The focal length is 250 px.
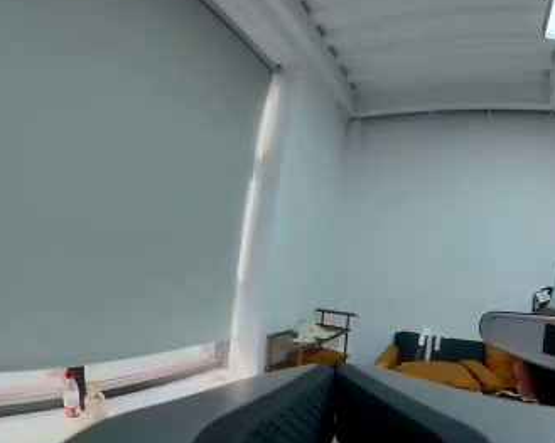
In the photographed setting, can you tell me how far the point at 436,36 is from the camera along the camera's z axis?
148.9 centimetres

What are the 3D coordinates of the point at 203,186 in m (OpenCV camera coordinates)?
(-0.427, -0.204, 1.482)

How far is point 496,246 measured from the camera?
1.69 metres

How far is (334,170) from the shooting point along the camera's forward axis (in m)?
2.40

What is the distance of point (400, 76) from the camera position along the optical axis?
2054mm

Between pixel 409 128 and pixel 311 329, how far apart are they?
2152mm

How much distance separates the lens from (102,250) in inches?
41.09

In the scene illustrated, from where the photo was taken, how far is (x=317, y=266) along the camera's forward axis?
2194 millimetres

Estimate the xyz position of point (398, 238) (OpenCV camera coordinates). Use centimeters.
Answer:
(113.4, 15.1, 220.7)

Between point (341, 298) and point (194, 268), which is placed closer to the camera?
point (194, 268)

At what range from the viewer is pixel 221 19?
4.705ft

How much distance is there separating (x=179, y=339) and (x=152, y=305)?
27.5 cm

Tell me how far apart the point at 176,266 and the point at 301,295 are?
3.342 feet

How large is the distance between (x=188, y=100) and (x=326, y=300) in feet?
6.58

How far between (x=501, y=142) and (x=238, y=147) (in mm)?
2319

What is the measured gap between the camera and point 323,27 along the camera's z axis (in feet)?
5.75

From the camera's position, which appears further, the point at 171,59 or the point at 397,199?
the point at 397,199

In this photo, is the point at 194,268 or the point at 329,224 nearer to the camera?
the point at 194,268

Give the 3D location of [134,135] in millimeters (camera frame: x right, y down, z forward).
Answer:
(-675, -399, 1138)

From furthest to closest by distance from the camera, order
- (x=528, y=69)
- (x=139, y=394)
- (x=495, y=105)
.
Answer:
(x=495, y=105)
(x=528, y=69)
(x=139, y=394)

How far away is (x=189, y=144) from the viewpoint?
1391 mm

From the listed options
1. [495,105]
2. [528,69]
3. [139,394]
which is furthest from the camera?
[495,105]

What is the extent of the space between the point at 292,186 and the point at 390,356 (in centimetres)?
153.7
